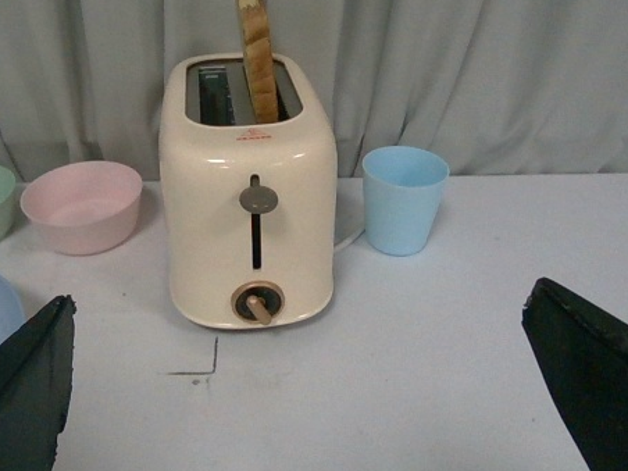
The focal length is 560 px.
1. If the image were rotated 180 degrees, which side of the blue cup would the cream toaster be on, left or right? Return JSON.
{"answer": "right"}
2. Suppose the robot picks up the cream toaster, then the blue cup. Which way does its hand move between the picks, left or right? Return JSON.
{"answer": "right"}
